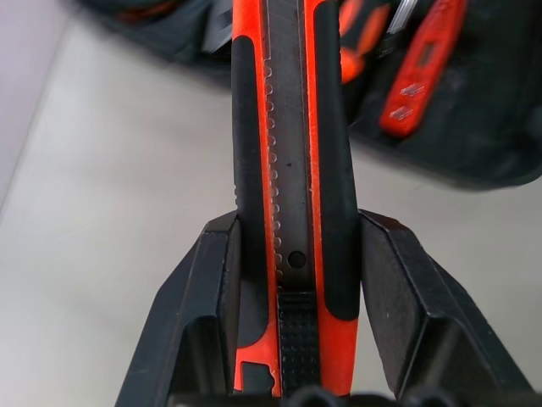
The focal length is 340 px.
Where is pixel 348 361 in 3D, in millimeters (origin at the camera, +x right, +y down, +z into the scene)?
(22, 44, 95)

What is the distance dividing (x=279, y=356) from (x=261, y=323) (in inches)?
0.42

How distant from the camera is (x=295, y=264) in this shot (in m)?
0.093

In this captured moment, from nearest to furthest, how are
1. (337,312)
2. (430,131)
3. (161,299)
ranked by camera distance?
(161,299) < (337,312) < (430,131)

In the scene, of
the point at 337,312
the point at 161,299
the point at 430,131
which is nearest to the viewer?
the point at 161,299

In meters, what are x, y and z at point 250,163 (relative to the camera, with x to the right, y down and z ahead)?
(-0.006, -0.012, 0.096)

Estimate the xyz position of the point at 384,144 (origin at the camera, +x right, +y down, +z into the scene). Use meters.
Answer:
(0.056, -0.030, 0.164)

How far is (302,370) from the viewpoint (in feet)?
0.302

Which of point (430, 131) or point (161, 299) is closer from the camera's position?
point (161, 299)

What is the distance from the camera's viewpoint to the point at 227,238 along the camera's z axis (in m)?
0.080

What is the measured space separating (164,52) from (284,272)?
13.8 cm

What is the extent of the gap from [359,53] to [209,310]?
0.150 meters

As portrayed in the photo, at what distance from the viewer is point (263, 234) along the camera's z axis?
0.094 meters

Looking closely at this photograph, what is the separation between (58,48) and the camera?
17.7 centimetres

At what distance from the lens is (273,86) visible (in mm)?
98

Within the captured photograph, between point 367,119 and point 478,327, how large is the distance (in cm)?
12.3

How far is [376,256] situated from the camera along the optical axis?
0.081 meters

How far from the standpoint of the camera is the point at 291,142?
0.315 feet

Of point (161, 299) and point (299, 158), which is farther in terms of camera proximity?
point (299, 158)

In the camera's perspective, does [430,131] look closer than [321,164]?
No

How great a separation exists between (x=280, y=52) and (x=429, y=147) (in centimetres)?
9.7

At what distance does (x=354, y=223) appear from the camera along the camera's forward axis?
0.093m

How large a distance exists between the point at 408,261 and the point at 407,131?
110 millimetres
